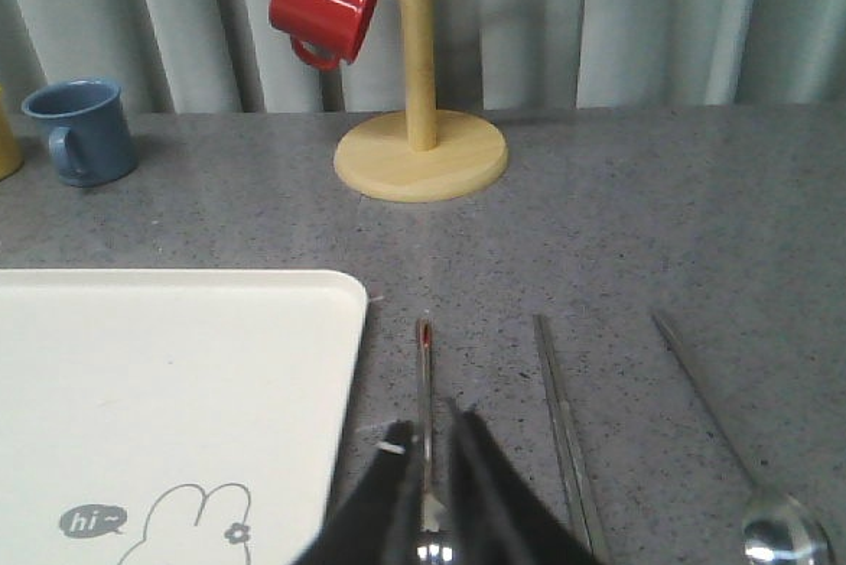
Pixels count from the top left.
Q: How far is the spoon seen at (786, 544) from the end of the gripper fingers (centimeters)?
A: 26.3 centimeters.
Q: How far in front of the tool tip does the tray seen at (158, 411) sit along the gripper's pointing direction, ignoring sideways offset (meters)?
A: 0.242 meters.
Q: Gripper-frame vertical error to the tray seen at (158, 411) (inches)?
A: 5.3 inches down.
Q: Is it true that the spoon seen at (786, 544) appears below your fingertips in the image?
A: Yes.
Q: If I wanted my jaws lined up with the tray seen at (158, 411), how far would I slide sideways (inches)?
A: 5.9 inches left.
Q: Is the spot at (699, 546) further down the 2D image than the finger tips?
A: Yes.
